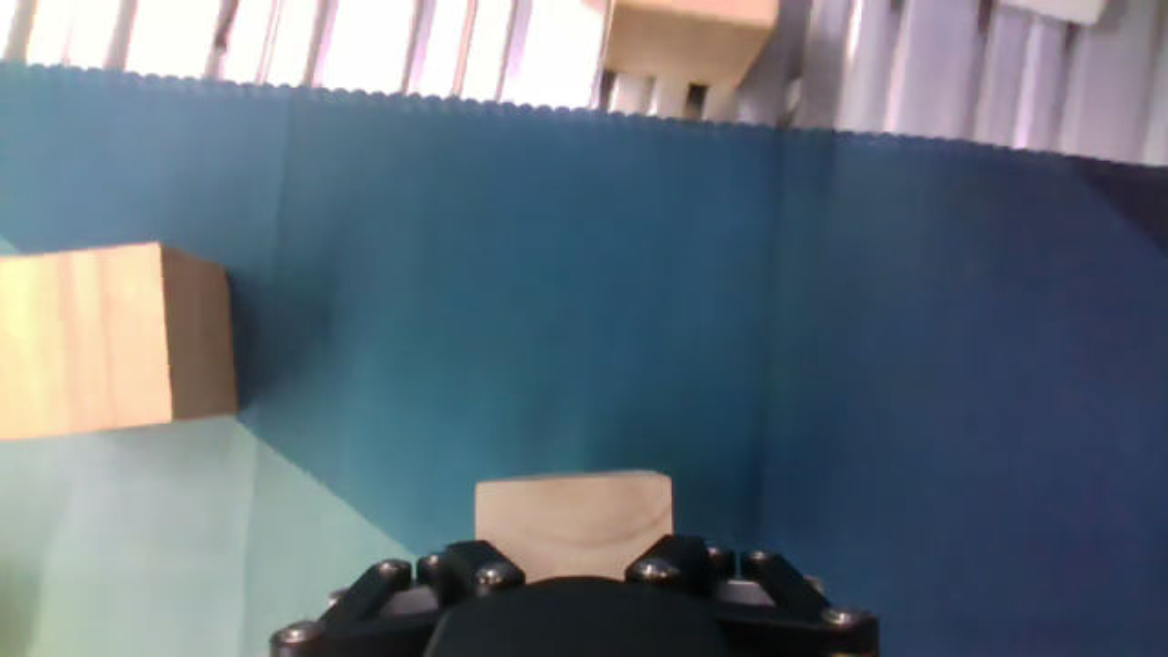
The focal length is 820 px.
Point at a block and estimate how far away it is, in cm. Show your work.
Position in the image: (115, 312)
Edge pixels: (103, 249), (120, 427)
Span in pixels = √((120 - 103)² + (427 - 249)²) = 179 px
Real span ≈ 7.1 cm
Depth = focal length × real span / span in pixels = 820 × 7.1 / 179 = 32.5 cm
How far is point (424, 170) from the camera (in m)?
0.397
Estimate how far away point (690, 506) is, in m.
0.399
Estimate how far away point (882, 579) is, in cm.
40.2
